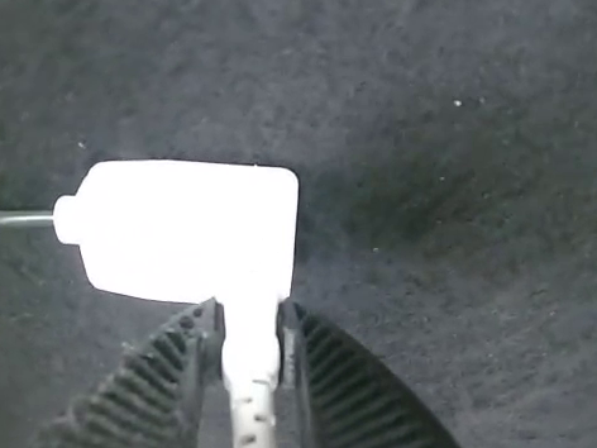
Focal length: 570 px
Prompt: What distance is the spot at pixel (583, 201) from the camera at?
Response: About 13.6 centimeters

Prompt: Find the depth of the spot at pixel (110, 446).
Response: About 8.5 centimeters

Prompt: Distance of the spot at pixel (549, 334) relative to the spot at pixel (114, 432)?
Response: About 12.3 centimeters

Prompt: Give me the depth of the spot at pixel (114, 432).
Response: About 8.8 centimeters

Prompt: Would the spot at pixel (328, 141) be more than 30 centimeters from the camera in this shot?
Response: Nope

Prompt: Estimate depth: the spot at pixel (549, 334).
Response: About 16.2 centimeters

